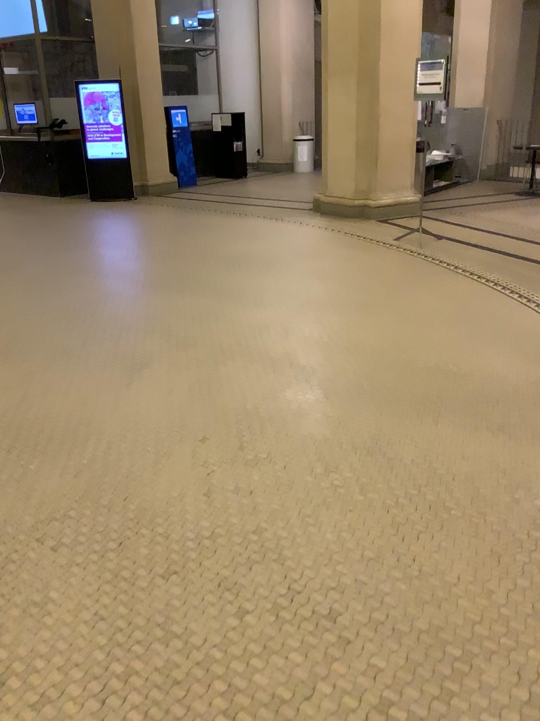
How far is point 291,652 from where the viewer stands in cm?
187

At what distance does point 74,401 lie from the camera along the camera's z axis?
347cm

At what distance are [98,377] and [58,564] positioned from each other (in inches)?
64.8

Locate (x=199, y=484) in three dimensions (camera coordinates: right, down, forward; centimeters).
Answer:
(-29, 51, 271)

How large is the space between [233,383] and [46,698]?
6.79ft

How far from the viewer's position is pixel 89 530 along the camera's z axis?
2.42m

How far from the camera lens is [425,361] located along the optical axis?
379cm

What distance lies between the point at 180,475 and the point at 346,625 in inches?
41.9

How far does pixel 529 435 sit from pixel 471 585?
111cm

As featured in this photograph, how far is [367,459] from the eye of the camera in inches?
112

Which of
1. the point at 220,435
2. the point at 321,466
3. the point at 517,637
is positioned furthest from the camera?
the point at 220,435

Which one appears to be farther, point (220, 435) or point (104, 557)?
point (220, 435)

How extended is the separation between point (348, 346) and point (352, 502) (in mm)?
1658

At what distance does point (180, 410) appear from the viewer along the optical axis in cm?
334

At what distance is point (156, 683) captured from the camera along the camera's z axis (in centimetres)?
179

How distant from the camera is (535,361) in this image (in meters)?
3.75

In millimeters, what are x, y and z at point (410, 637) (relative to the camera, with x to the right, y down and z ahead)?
(408, 804, 1906)

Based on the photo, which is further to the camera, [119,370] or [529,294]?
[529,294]

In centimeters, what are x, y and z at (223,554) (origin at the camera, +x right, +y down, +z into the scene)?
(-16, 67, 228)

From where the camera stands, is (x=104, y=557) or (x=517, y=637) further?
(x=104, y=557)

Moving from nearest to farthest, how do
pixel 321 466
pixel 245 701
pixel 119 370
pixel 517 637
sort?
pixel 245 701
pixel 517 637
pixel 321 466
pixel 119 370

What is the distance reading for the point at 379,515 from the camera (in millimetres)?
2460

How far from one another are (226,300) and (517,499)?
296cm
